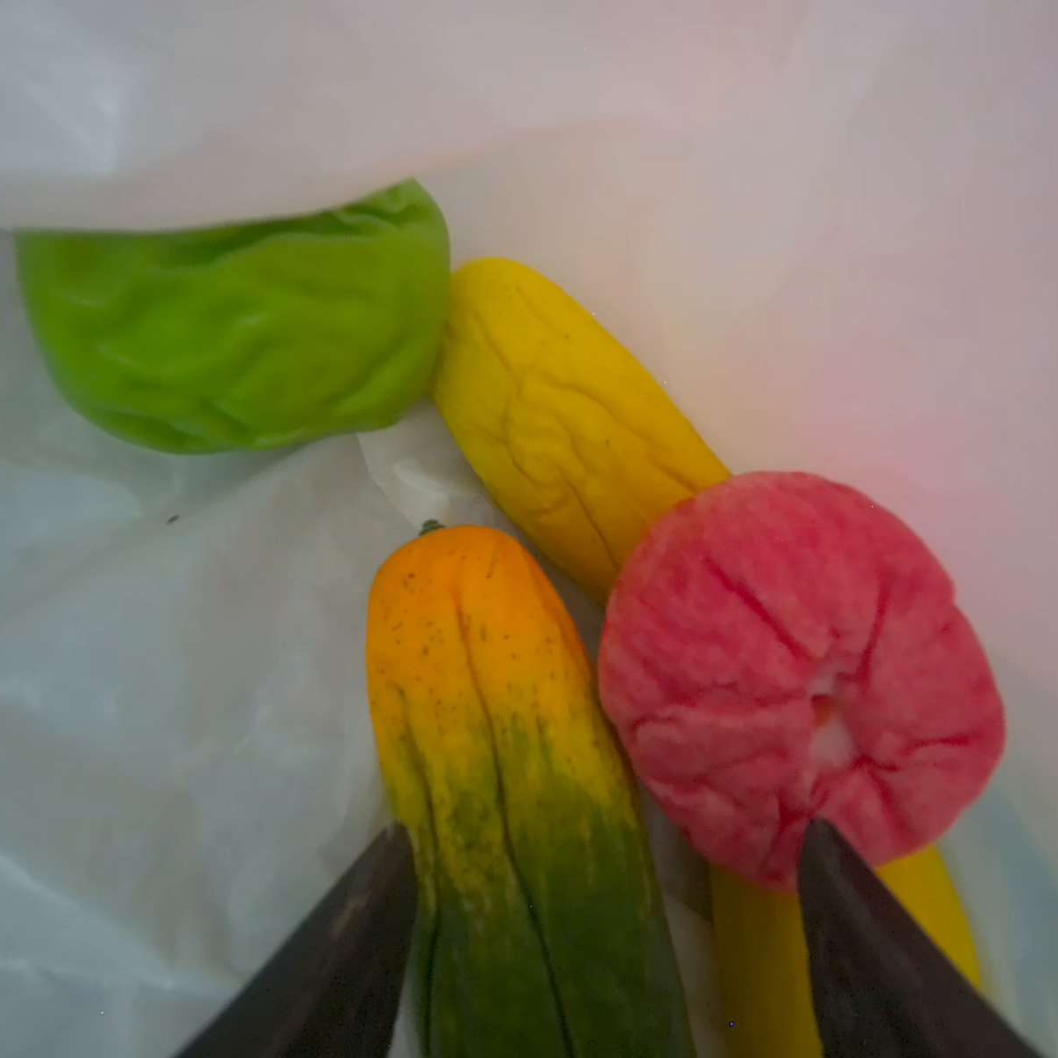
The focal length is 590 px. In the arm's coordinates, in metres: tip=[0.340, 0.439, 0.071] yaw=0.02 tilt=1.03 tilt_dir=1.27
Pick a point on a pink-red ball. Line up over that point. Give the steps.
Pink-red ball: pixel (795, 668)
Spot straight below the gripper: (578, 854)
Error right in the image ≈ 0.019 m
Error up in the image ≈ 0.023 m
Image right, in the arm's axes = (cos(yaw), sin(yaw)) = (cos(0.02), sin(0.02)) = (1.000, 0.020)
Image up, in the arm's axes = (-sin(yaw), cos(yaw)) = (-0.020, 1.000)
Move = error right × image right + error up × image up = 0.019 × (1.000, 0.020) + 0.023 × (-0.020, 1.000) = (0.019, 0.023) m
Goal = tip + move = (0.340, 0.439) + (0.019, 0.023) = (0.359, 0.462) m
Length of the move = √(0.019² + 0.023²) = 0.030 m
Already lined up (within 0.02 m)? 0.030 ≥ 0.02, so no
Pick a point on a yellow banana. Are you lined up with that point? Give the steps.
Yellow banana: pixel (568, 412)
Spot straight below the gripper: (578, 854)
Error right in the image ≈ -0.001 m
Error up in the image ≈ 0.087 m
Image right, in the arm's axes = (cos(yaw), sin(yaw)) = (cos(0.02), sin(0.02)) = (1.000, 0.020)
Image up, in the arm's axes = (-sin(yaw), cos(yaw)) = (-0.020, 1.000)
Move = error right × image right + error up × image up = -0.001 × (1.000, 0.020) + 0.087 × (-0.020, 1.000) = (-0.003, 0.087) m
Goal = tip + move = (0.340, 0.439) + (-0.003, 0.087) = (0.337, 0.526) m
Length of the move = √((-0.003)² + 0.087²) = 0.087 m
Lined up (within 0.02 m)? 0.087 ≥ 0.02, so no
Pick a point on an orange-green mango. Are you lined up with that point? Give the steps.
Orange-green mango: pixel (485, 733)
Spot straight below the gripper: (578, 854)
Error right in the image ≈ -0.015 m
Error up in the image ≈ 0.017 m
Image right, in the arm's axes = (cos(yaw), sin(yaw)) = (cos(0.02), sin(0.02)) = (1.000, 0.020)
Image up, in the arm's axes = (-sin(yaw), cos(yaw)) = (-0.020, 1.000)
Move = error right × image right + error up × image up = -0.015 × (1.000, 0.020) + 0.017 × (-0.020, 1.000) = (-0.015, 0.017) m
Goal = tip + move = (0.340, 0.439) + (-0.015, 0.017) = (0.325, 0.456) m
Length of the move = √((-0.015)² + 0.017²) = 0.023 m
Lined up (within 0.02 m)? 0.023 ≥ 0.02, so no
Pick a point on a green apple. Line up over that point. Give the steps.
Green apple: pixel (237, 329)
Spot straight below the gripper: (578, 854)
Error right in the image ≈ -0.068 m
Error up in the image ≈ 0.076 m
Image right, in the arm's axes = (cos(yaw), sin(yaw)) = (cos(0.02), sin(0.02)) = (1.000, 0.020)
Image up, in the arm's axes = (-sin(yaw), cos(yaw)) = (-0.020, 1.000)
Move = error right × image right + error up × image up = -0.068 × (1.000, 0.020) + 0.076 × (-0.020, 1.000) = (-0.070, 0.075) m
Goal = tip + move = (0.340, 0.439) + (-0.070, 0.075) = (0.270, 0.514) m
Length of the move = √((-0.070)² + 0.075²) = 0.103 m
Already lined up (within 0.02 m)? 0.103 ≥ 0.02, so no
